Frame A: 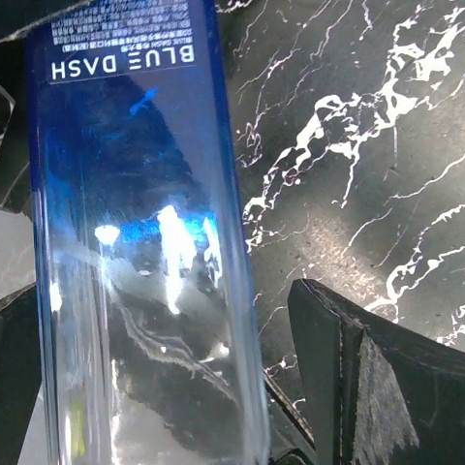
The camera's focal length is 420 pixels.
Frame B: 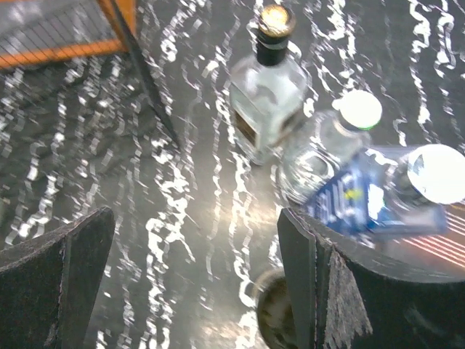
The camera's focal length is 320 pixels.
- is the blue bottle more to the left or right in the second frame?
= right
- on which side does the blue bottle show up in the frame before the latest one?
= left
